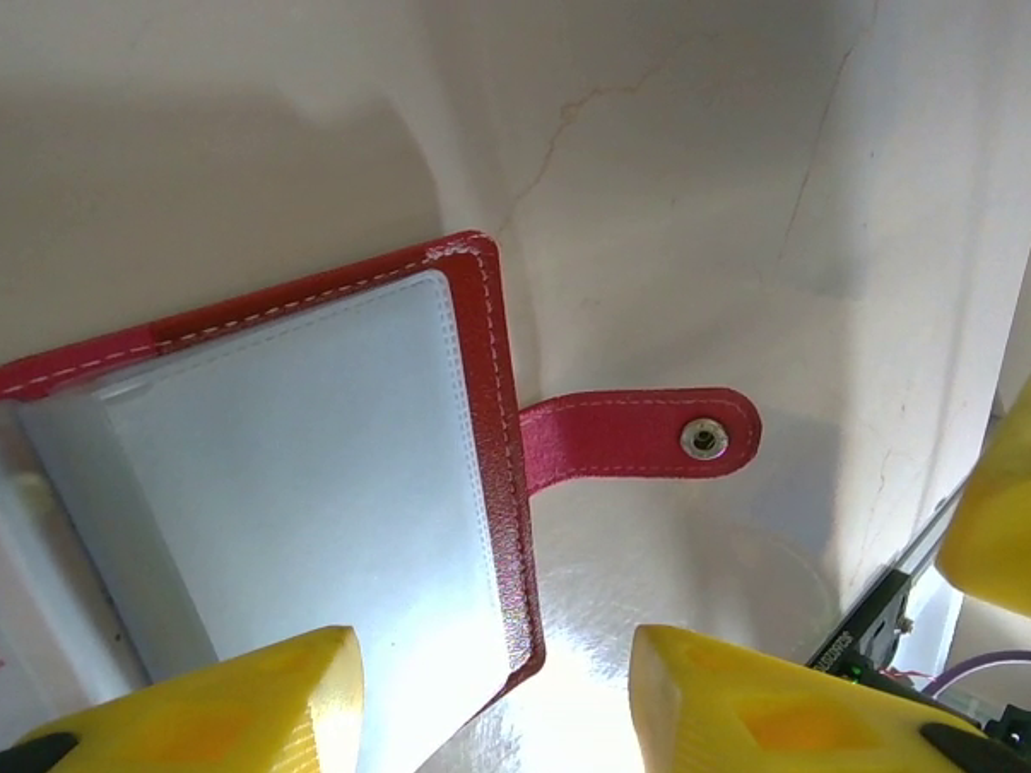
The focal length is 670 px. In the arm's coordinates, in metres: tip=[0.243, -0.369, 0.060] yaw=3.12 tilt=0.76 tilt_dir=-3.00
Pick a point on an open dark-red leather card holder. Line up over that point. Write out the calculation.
Open dark-red leather card holder: at (279, 428)
Going straight down, the gripper lands at: (386, 582)
Gap right in the picture ≈ -0.015 m
Gap up in the picture ≈ 0.031 m
Picture right, in the arm's axes = (cos(yaw), sin(yaw)) = (cos(3.12), sin(3.12)) = (-1.000, 0.022)
Picture up, in the arm's axes = (-sin(yaw), cos(yaw)) = (-0.022, -1.000)
Move = gap right × picture right + gap up × picture up = -0.015 × (-1.000, 0.022) + 0.031 × (-0.022, -1.000) = (0.014, -0.031) m
Target = tip + move = (0.243, -0.369) + (0.014, -0.031) = (0.257, -0.400) m
Length of the move = √(0.014² + (-0.031)²) = 0.034 m
Lined up before the move (within 0.02 m)? 0.034 ≥ 0.02, so no
